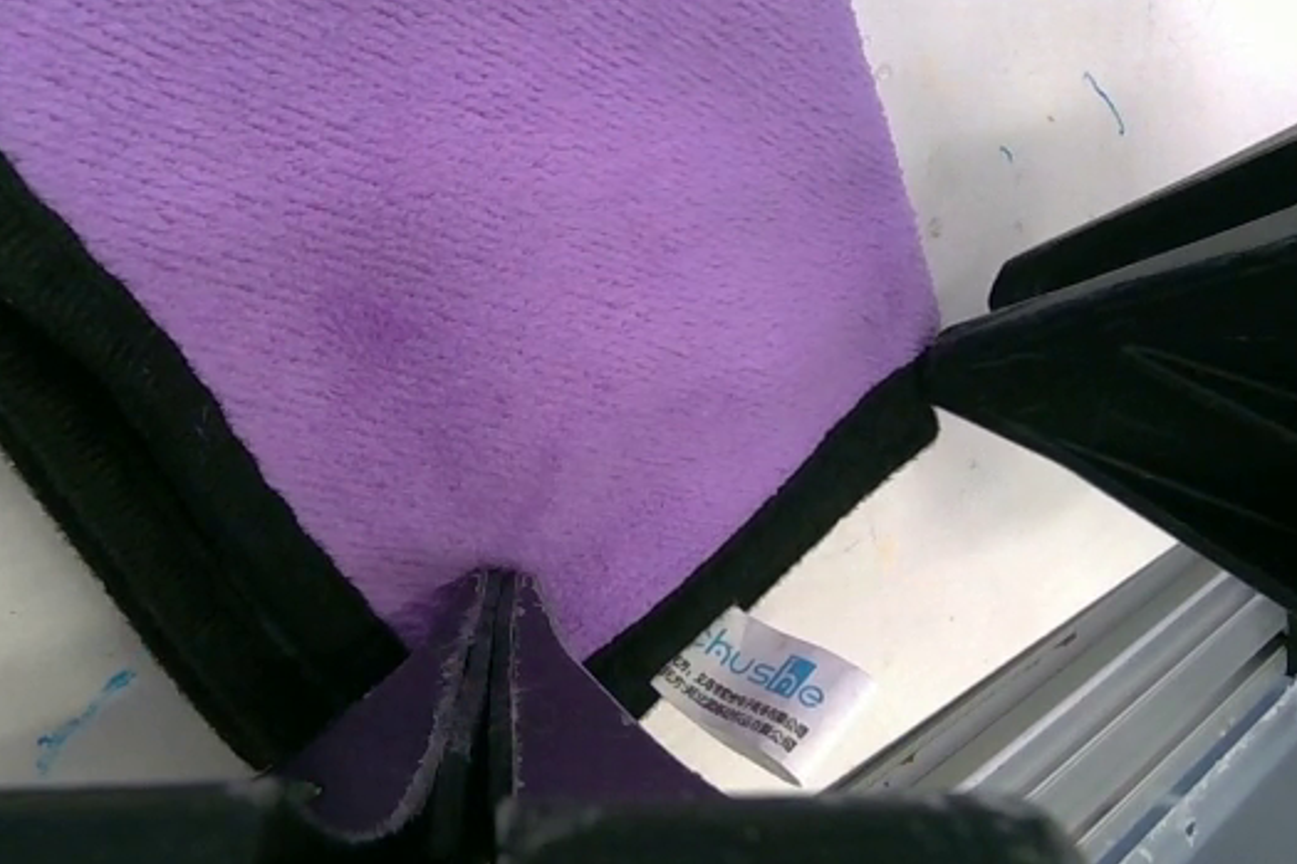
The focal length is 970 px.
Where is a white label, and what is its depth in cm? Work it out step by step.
Pixel: (766, 696)
Opposite edges: (725, 743), (793, 636)
Span in pixels = sqrt((793 - 725)^2 + (743 - 636)^2) = 127 px
Physical span: about 2.0 cm
Distance from the camera = focal length * physical span / span in pixels = 970 * 2.0 / 127 = 15.3 cm
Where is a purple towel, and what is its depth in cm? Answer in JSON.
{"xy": [444, 147], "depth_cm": 12.7}
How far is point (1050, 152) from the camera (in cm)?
22.9
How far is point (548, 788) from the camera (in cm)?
7.3
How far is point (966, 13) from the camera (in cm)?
20.5
